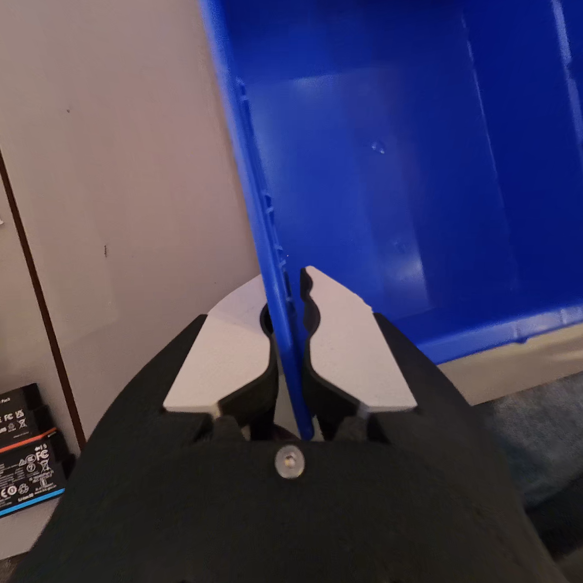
**Question:** Tell me whether pixel x=155, y=377 is closer to the camera than the blue plastic bin at x=395, y=189.
**Answer:** yes

**Question:** If you measured straight from pixel x=155, y=377 to the pale tabletop at x=125, y=158 with a ruler, what would you get, in cm?
**Answer:** 17.1

**Question:** Give the depth of the pale tabletop at x=125, y=158 relative to the camera. Give it in cm.
**Answer:** 16.9

